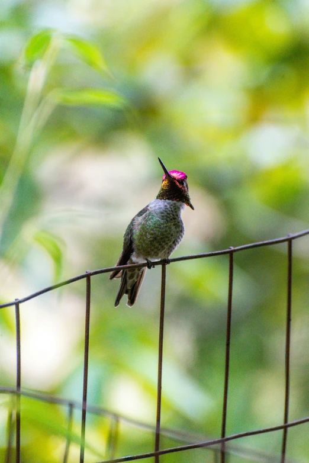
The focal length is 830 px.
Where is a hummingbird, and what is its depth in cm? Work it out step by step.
Pixel: (153, 233)
Edge pixels: (115, 306), (184, 173)
Size in pixels = √((184 - 115)² + (306 - 173)²) = 150 px
Actual size ≈ 8.8 cm
Depth = focal length · actual size / size in pixels = 830 · 8.8 / 150 = 48.7 cm
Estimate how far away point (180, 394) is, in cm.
65.1
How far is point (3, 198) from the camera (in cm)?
44.8
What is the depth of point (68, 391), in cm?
61.0
